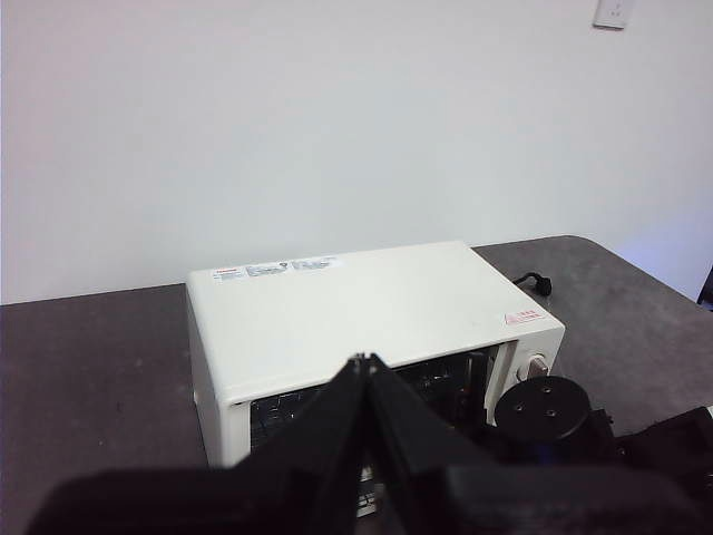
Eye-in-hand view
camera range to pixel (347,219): 96.4 centimetres
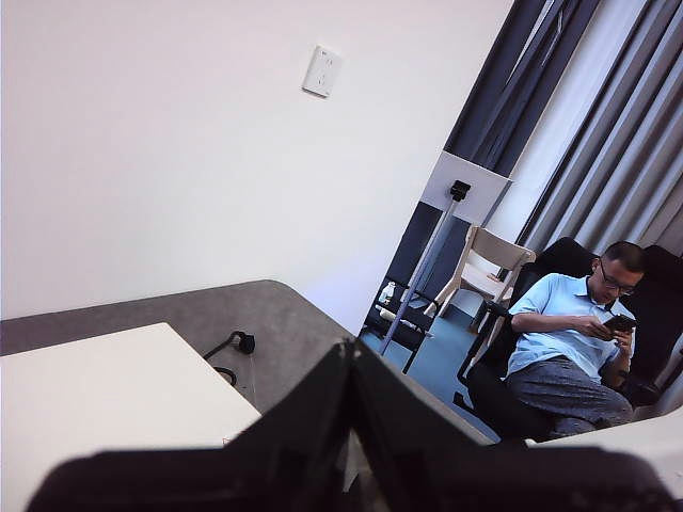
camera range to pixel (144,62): 69.4 centimetres
